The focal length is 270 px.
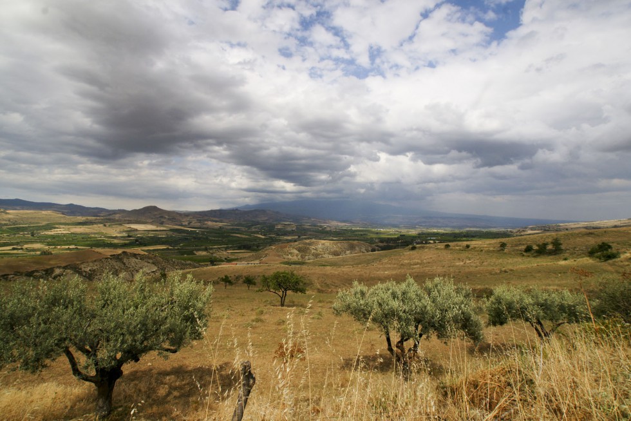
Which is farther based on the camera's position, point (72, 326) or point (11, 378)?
point (11, 378)

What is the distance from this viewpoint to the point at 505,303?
23109mm

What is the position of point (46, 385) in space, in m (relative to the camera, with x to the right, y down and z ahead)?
(-14.53, 9.44, 14.79)

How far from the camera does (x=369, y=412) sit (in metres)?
4.86

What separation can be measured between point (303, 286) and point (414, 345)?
41.0 meters

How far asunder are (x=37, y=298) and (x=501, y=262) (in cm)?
8894

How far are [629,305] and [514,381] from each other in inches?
846

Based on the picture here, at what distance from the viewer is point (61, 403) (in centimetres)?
1369

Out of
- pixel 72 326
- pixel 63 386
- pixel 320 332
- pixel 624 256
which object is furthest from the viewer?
pixel 624 256

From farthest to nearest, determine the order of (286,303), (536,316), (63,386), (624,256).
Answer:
1. (624,256)
2. (286,303)
3. (536,316)
4. (63,386)

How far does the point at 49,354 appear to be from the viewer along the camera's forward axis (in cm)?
1220

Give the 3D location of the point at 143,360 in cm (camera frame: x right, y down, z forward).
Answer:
(-1291, 1129, 2064)

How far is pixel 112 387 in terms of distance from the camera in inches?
545

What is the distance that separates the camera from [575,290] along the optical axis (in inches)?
1439

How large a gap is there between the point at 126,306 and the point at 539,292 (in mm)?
30671

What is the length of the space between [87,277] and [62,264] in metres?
7.38

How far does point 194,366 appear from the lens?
777 inches

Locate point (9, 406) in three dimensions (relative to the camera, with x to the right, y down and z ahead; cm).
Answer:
(-1264, 808, 1133)

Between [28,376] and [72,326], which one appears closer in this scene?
[72,326]

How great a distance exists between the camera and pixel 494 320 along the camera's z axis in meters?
24.2

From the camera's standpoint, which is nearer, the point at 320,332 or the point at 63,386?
the point at 63,386

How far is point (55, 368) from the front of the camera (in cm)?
1844

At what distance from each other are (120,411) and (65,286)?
6.93 m
